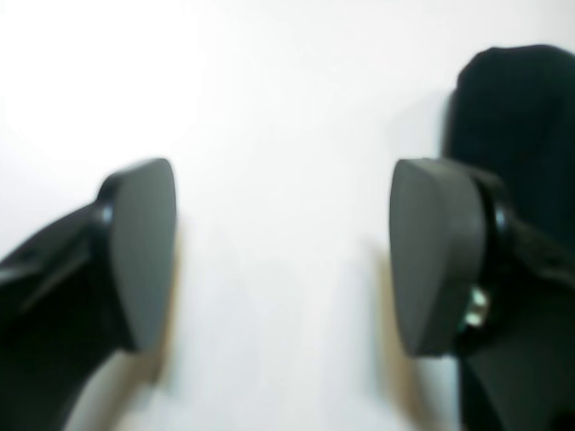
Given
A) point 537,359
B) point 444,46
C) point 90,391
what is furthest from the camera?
point 444,46

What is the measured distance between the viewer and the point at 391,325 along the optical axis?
143 mm

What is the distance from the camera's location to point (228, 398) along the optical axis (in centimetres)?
12.8

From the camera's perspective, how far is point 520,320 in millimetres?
76

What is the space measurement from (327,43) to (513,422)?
0.12 meters

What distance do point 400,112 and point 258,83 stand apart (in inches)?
1.90

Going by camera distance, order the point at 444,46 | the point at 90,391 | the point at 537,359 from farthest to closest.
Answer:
1. the point at 444,46
2. the point at 90,391
3. the point at 537,359

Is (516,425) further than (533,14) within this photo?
No

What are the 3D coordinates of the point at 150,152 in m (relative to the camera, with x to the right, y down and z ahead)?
(-0.039, -0.018, 0.132)

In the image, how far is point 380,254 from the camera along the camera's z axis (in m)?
0.14

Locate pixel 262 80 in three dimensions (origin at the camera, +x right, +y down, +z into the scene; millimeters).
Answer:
(-8, -42, 143)

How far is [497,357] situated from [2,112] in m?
0.13

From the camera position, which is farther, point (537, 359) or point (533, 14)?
point (533, 14)

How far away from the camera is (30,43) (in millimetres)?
128

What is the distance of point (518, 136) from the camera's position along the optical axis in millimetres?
145

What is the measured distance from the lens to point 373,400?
0.455ft

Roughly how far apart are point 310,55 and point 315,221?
0.05 metres

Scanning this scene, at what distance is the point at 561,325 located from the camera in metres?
0.07

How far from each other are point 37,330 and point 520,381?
0.08 meters

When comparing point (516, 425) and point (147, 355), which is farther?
point (147, 355)

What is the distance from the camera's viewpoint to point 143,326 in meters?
0.09

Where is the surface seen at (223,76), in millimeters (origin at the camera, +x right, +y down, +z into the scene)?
(-19, -42, 140)

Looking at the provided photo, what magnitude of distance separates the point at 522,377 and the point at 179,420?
8.8 centimetres
